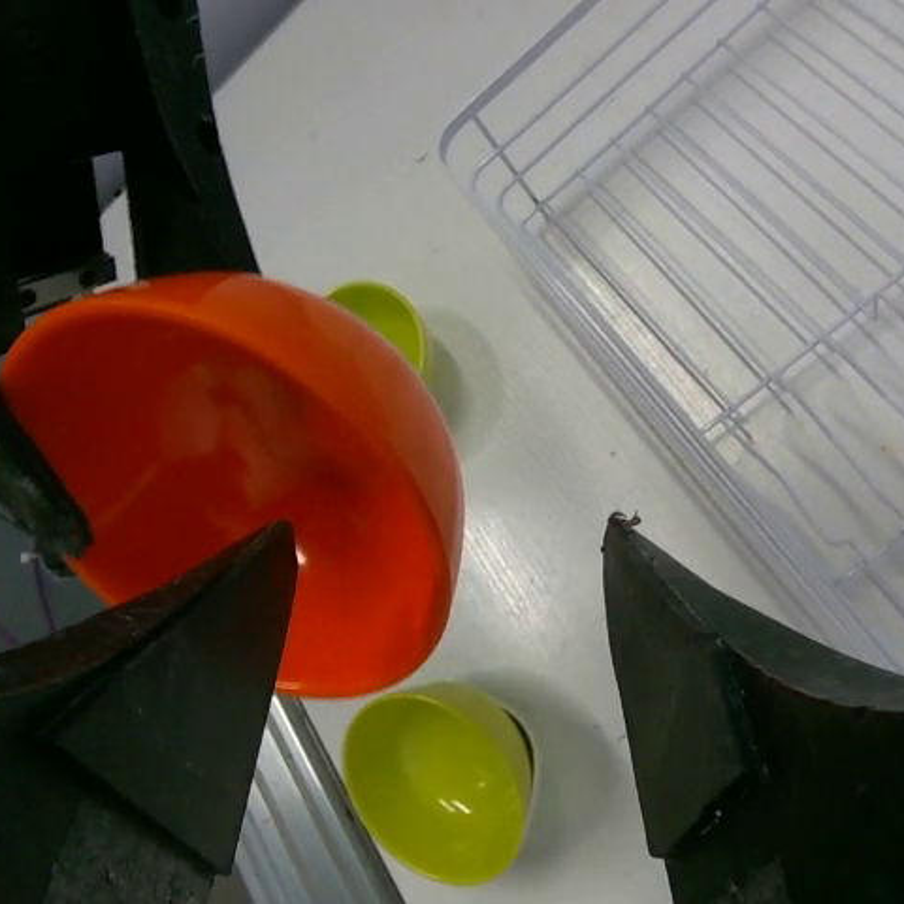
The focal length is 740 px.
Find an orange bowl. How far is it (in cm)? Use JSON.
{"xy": [204, 405], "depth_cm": 18.2}
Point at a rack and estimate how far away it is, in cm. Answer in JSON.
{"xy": [782, 211], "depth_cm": 45.4}
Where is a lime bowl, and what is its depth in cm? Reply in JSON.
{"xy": [439, 763], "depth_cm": 45.0}
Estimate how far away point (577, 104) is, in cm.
52.4
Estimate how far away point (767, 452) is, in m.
0.434
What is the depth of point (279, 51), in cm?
65.4
